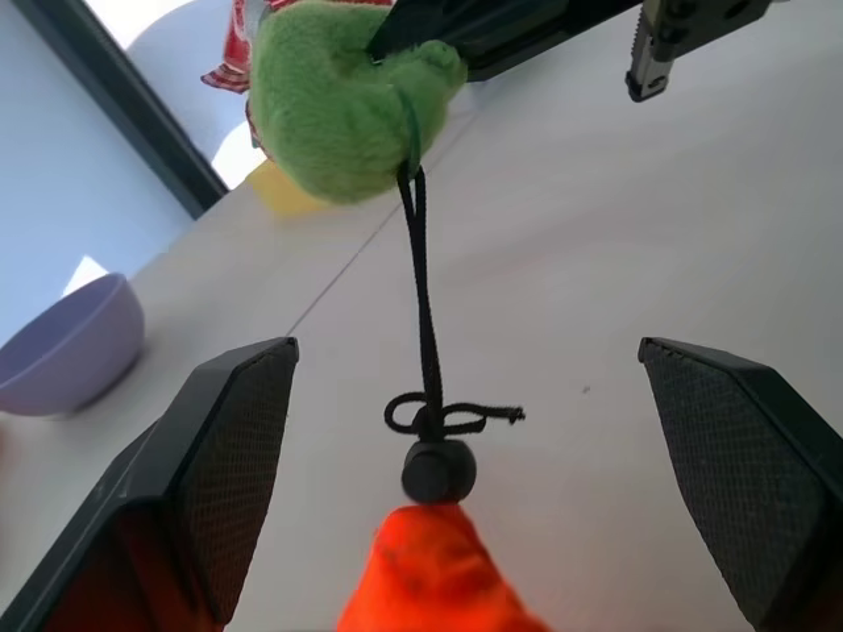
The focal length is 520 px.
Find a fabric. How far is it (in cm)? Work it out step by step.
Pixel: (329, 112)
Endpoints: (254, 47), (427, 148)
Span in pixels = sqrt((427 - 254)^2 + (148 - 47)^2) = 200 px
True span: about 5.0 cm
Depth = focal length * true span / span in pixels = 520 * 5.0 / 200 = 13.0 cm
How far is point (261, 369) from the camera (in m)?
0.083
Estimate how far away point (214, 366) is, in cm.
7.9
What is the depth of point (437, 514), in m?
0.139
